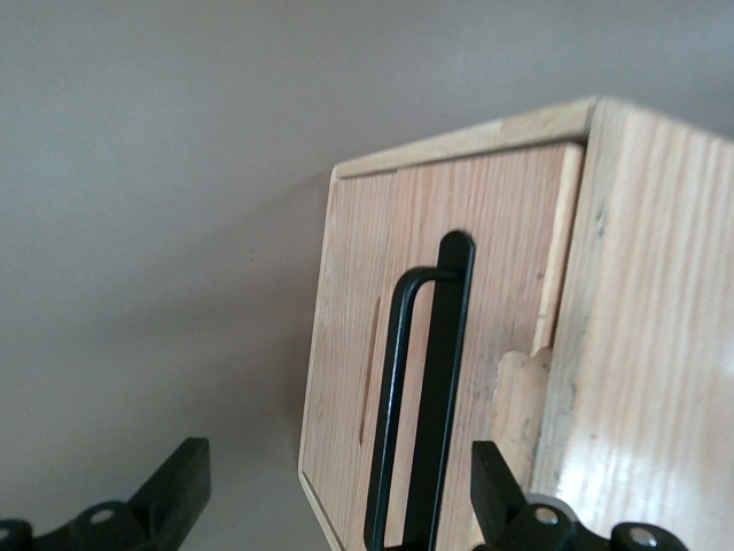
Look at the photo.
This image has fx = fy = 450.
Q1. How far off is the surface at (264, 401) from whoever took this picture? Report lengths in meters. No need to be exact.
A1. Close to 0.47 m.

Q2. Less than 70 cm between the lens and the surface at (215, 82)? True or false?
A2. true

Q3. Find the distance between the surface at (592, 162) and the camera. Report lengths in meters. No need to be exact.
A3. 0.18 m or so.

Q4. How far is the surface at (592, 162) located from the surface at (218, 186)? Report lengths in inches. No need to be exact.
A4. Close to 13 in.

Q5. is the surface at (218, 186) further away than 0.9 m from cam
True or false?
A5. false

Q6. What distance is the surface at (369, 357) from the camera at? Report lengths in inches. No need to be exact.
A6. 14 in or so.

